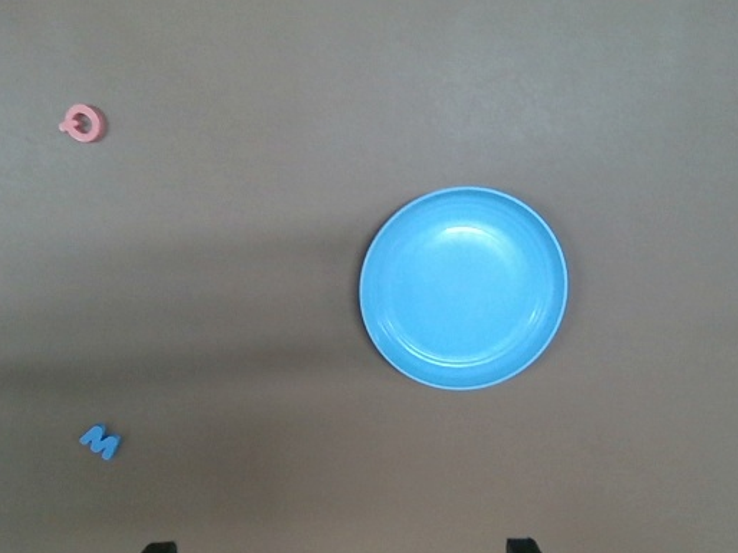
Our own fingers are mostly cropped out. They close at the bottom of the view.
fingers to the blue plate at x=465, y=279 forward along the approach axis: 391 mm
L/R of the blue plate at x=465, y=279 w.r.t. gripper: Right
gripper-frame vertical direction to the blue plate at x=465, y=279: Up
